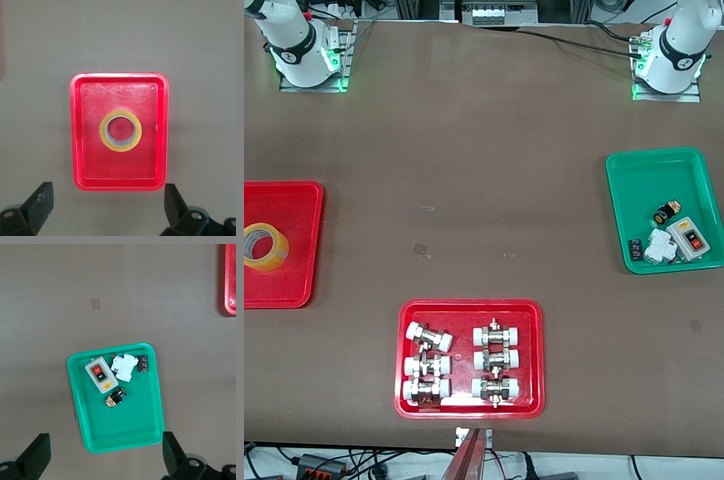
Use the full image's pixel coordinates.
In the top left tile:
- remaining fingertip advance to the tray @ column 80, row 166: 38.0 centimeters
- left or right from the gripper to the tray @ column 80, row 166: Left
